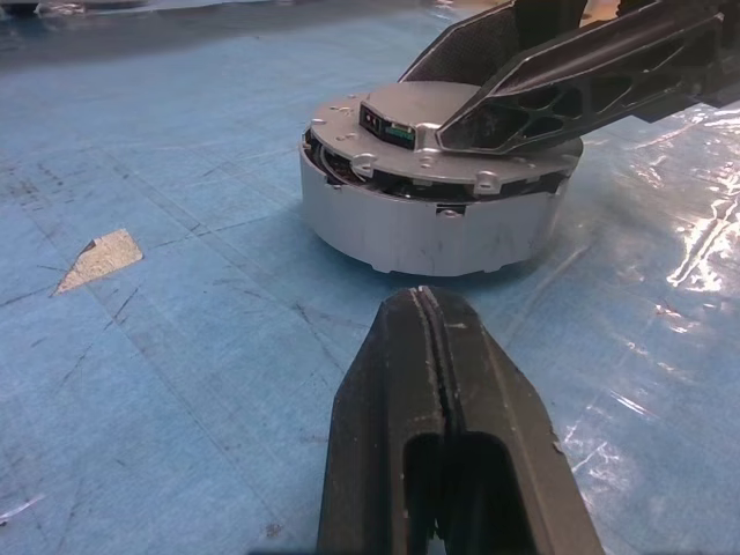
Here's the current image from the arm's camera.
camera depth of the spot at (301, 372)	120 mm
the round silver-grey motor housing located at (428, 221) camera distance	129 mm
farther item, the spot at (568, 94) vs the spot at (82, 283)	the spot at (82, 283)
